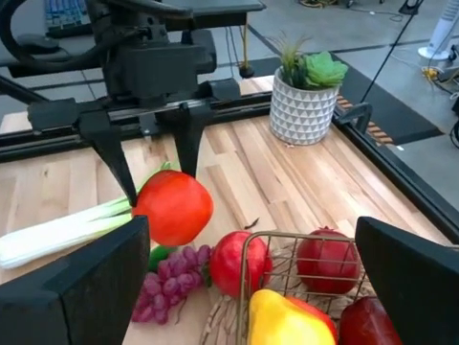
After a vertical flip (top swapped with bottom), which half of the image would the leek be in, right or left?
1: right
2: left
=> 2
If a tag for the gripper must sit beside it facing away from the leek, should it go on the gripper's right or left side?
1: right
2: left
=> 1
